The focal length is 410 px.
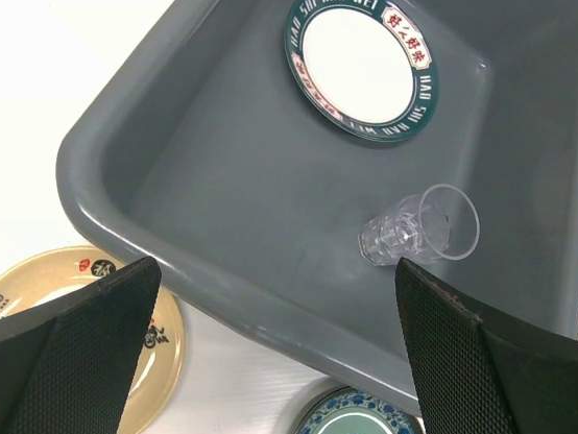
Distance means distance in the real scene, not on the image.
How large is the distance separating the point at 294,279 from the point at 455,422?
0.292 m

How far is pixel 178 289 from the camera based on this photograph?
0.207 metres

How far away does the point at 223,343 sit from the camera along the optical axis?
0.348m

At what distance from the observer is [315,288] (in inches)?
15.28

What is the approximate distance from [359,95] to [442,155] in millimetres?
130

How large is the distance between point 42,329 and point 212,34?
0.273 metres

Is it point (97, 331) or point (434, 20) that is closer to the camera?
point (97, 331)

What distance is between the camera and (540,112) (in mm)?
446

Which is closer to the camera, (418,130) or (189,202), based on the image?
(189,202)

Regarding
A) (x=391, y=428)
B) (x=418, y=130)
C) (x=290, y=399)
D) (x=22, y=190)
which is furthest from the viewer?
(x=418, y=130)

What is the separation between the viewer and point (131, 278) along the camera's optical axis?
123mm

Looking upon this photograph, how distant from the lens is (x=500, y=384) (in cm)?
7.2

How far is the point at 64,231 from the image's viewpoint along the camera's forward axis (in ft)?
1.053

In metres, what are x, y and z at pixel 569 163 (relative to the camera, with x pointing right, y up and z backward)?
(0.261, 0.050, -0.377)

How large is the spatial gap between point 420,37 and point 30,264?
1.576 ft

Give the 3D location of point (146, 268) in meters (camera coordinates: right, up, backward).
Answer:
(-0.047, -0.017, -0.134)

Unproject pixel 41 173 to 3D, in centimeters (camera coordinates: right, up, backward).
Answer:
(-19.7, 3.4, -32.5)

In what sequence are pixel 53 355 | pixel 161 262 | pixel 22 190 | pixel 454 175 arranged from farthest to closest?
1. pixel 454 175
2. pixel 22 190
3. pixel 161 262
4. pixel 53 355

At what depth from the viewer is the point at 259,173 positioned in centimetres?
39.5

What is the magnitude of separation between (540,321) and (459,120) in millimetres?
291

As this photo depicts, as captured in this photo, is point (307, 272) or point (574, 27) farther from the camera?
point (574, 27)

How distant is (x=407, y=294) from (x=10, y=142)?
33.1 centimetres

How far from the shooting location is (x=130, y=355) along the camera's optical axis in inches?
4.83
